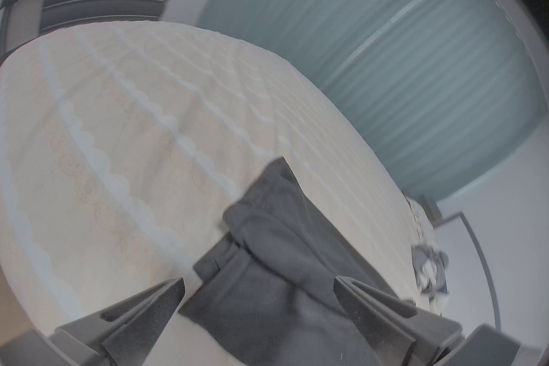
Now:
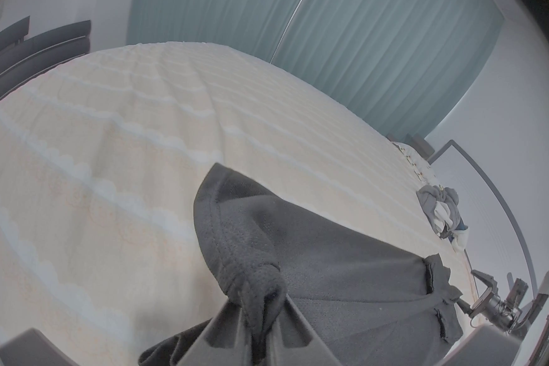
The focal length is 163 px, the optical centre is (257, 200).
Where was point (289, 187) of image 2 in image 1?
[313, 198]
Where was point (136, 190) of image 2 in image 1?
[210, 155]
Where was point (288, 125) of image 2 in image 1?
[323, 152]
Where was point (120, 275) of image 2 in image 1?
[186, 208]
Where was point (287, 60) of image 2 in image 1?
[335, 92]
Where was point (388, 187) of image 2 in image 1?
[388, 232]
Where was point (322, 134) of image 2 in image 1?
[347, 168]
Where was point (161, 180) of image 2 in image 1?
[229, 156]
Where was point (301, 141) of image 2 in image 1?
[329, 168]
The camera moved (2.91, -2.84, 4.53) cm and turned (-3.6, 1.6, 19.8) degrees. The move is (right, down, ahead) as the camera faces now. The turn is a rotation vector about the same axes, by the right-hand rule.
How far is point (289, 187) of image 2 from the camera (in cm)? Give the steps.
Match in image 1: (313, 198)
Lens distortion: small
Without the rotation = (313, 198) rotated by (3.6, -1.6, -19.8) degrees = (303, 170)
Disparity in y = 170 - 187 = -17 px
Pixels from centre = 170 - 200 = -30 px
Depth = (focal length × move down - pixels from centre × move ahead) / disparity = (163 × (-2.84) - (-30) × 4.53) / (-17) = (-462.92 - (-135.9)) / (-17) = -327.02 / (-17) = 19.2 cm
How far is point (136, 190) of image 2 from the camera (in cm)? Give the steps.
Match in image 1: (210, 155)
Lens distortion: too large to triangulate
Depth by eye ≈ 11.2 cm
